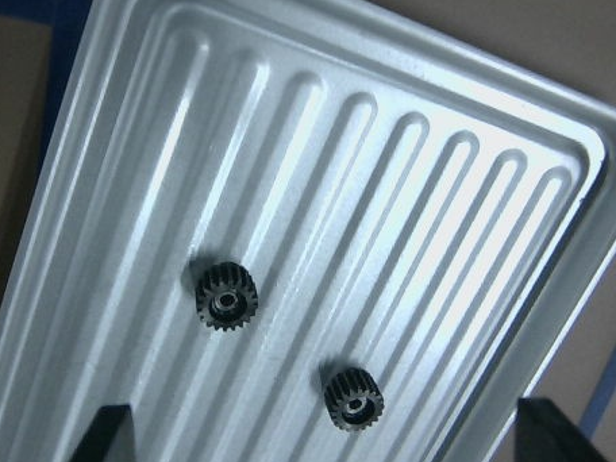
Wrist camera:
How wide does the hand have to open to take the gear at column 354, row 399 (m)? 0.020 m.
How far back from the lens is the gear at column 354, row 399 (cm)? 23.9 cm.
